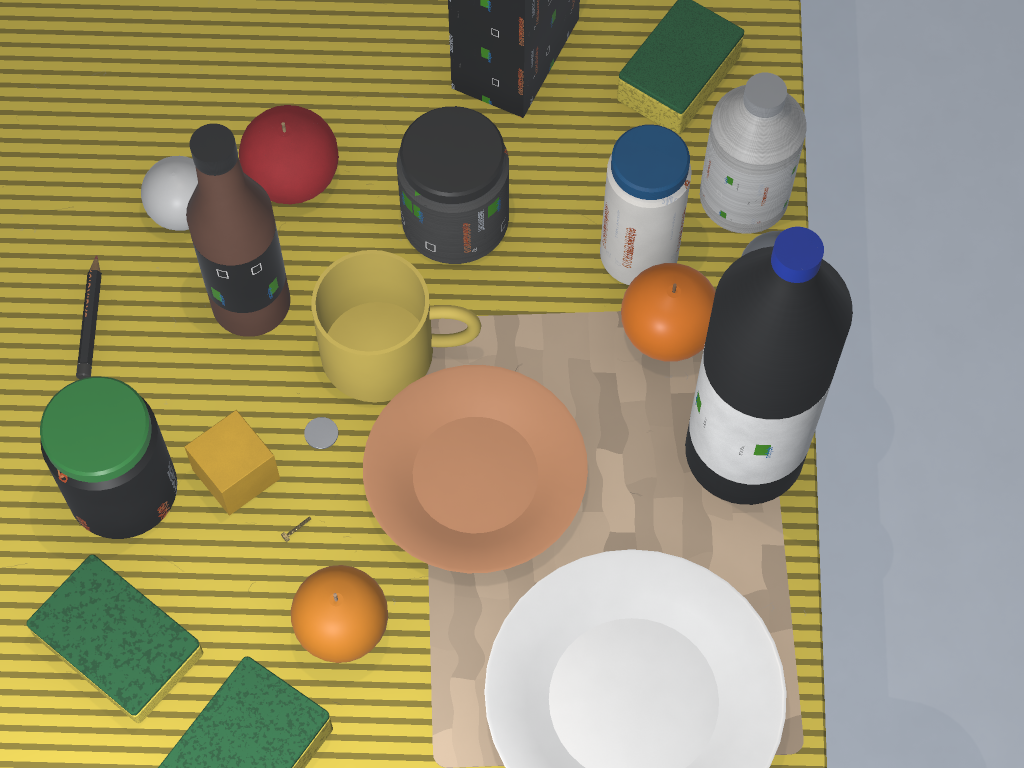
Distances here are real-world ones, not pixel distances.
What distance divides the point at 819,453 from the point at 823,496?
50mm

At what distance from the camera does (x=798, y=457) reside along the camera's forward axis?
147.1 centimetres

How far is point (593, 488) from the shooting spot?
1.528 metres

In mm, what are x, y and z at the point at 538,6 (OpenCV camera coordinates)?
(20, -280, 1556)

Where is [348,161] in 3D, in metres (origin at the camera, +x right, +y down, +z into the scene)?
(-0.128, -0.174, 1.642)

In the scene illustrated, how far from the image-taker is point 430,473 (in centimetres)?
152.8

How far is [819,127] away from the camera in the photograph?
242.6 cm

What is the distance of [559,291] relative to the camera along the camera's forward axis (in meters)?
1.595

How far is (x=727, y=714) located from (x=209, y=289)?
0.481 m

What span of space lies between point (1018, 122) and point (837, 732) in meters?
0.766

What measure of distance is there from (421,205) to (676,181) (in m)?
0.192

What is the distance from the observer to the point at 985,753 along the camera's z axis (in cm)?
212.1

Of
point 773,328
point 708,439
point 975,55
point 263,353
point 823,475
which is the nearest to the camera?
point 773,328

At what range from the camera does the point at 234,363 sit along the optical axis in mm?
1569

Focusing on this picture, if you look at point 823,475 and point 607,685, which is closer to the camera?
point 607,685

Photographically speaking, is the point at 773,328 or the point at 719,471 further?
the point at 719,471

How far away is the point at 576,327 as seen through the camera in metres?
1.582
